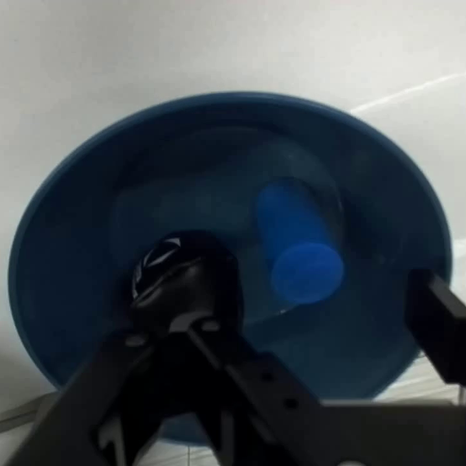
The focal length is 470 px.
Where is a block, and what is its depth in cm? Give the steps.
Location: (305, 259)
Edge pixels: (263, 248), (329, 233)
Span in pixels = √((329 - 263)² + (248 - 233)²) = 68 px
True span ≈ 2.8 cm
Depth = focal length × true span / span in pixels = 470 × 2.8 / 68 = 19.4 cm
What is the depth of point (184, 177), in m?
0.228
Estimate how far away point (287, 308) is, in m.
0.274
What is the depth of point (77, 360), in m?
0.216
